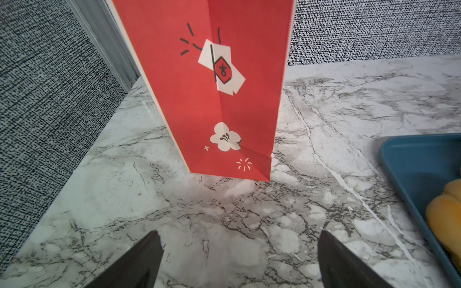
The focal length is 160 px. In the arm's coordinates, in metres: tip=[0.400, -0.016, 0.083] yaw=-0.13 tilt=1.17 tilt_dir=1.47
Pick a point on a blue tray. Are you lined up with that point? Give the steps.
Blue tray: pixel (420, 159)
Going straight down, the gripper lands at: (239, 257)
Offset right in the image ≈ 0.219 m
Offset up in the image ≈ 0.091 m
Image right, in the arm's axes = (cos(yaw), sin(yaw)) = (cos(-0.13), sin(-0.13)) = (0.992, -0.130)
Image up, in the arm's axes = (-sin(yaw), cos(yaw)) = (0.130, 0.992)
Move = offset right × image right + offset up × image up = 0.219 × (0.992, -0.130) + 0.091 × (0.130, 0.992) = (0.229, 0.062) m
Goal = tip + move = (0.400, -0.016) + (0.229, 0.062) = (0.629, 0.046) m
Distance to move = √(0.229² + 0.062²) = 0.237 m
Lined up (within 0.02 m)? 0.237 ≥ 0.02, so no
